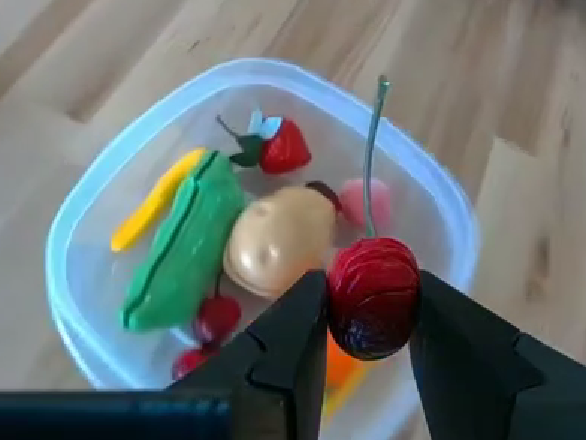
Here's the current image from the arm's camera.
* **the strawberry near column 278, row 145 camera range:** 26.4 cm
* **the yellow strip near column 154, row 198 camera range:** 24.3 cm
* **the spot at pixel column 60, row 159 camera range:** 26.9 cm
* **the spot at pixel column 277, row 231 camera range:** 22.9 cm
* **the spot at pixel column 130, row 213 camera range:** 27.1 cm
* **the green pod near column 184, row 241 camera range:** 22.2 cm
